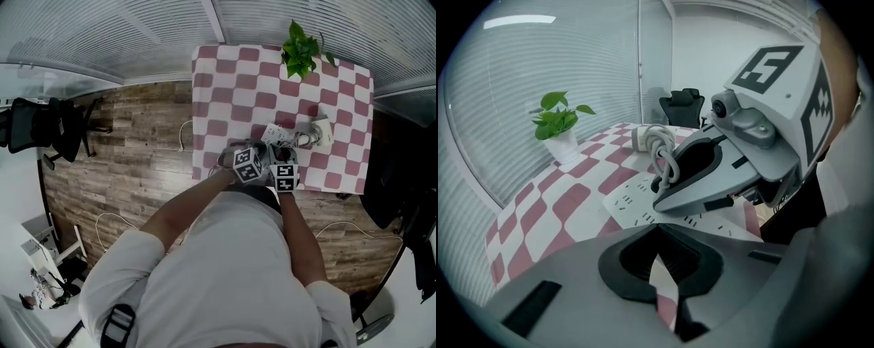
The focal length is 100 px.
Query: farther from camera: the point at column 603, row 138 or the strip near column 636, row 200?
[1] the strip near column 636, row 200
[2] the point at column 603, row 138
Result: [2]
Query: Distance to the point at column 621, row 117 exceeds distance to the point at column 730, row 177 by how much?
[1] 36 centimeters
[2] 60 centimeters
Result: [2]
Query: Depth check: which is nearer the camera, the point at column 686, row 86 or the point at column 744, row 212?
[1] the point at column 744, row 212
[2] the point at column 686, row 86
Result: [1]
